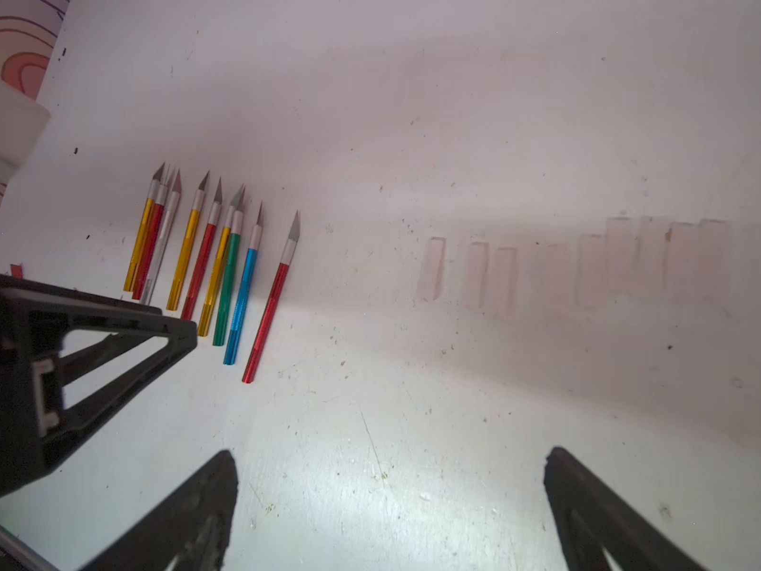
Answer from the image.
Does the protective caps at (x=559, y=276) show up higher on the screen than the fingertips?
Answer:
yes
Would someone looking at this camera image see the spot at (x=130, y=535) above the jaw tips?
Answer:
no
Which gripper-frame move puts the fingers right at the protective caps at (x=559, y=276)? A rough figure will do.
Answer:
10 cm right / 0 cm up / 12 cm forward
